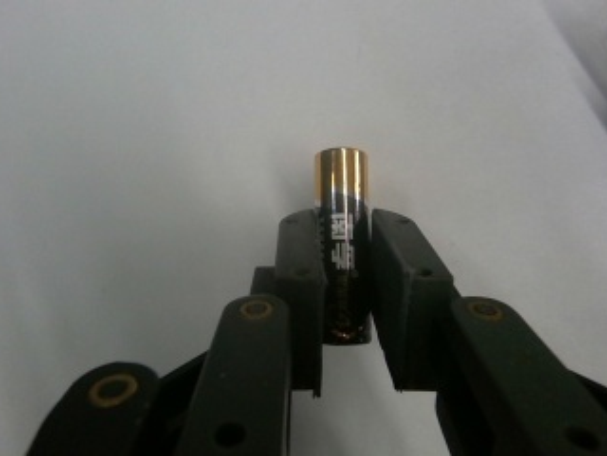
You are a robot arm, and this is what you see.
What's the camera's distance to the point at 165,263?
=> Close to 0.13 meters.
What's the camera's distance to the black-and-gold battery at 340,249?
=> Close to 0.09 meters.
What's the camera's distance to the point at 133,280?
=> Close to 0.13 meters.
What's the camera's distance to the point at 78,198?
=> Close to 0.14 meters.
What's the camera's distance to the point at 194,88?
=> Close to 0.15 meters.
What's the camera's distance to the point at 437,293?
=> Close to 0.07 meters.
